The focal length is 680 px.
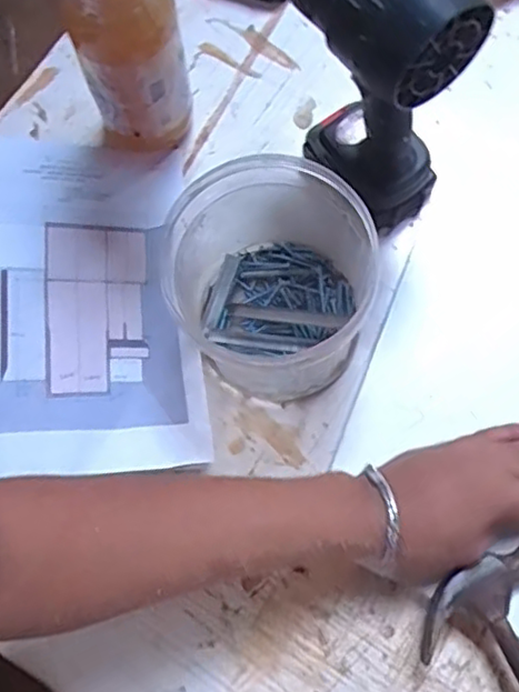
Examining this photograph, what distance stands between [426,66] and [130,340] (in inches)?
11.97

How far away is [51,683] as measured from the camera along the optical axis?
0.52 m

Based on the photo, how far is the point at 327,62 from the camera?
63.1cm

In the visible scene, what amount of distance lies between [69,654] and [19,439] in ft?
0.54

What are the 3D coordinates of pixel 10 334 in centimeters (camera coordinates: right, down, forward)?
(-18.4, -0.9, 50.6)

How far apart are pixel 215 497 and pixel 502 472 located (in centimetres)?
20.6

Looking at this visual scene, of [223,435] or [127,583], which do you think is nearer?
[127,583]

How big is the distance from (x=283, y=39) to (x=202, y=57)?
0.08 meters

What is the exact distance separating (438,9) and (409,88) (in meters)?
0.05

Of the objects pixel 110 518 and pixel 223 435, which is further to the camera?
pixel 223 435

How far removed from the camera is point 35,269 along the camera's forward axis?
541mm

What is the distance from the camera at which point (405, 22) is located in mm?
363

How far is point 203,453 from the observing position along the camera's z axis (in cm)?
51.8

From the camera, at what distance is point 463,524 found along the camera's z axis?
0.46 metres

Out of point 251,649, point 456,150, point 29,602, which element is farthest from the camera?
point 456,150

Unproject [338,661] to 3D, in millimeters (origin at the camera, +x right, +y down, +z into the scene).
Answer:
(56, 223, 517)

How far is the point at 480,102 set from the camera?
0.62 metres

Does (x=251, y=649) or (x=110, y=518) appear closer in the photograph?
(x=110, y=518)

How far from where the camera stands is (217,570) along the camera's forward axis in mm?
420

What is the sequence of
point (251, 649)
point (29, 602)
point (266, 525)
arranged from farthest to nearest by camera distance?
point (251, 649) → point (266, 525) → point (29, 602)

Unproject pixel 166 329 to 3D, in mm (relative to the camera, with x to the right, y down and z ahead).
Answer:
(-76, -14, 555)

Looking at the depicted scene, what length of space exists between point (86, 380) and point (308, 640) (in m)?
0.25

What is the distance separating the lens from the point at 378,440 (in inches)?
21.38
